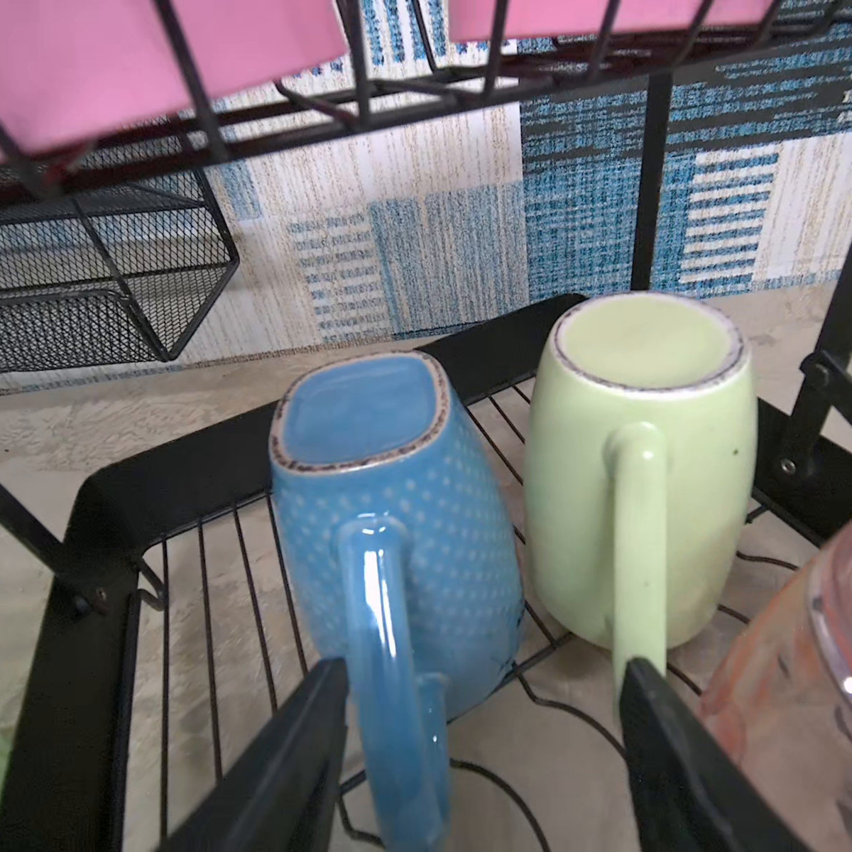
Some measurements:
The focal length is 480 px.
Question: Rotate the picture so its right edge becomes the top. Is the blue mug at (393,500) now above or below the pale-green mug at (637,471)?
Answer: below

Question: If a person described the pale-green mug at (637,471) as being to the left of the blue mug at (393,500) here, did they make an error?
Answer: yes

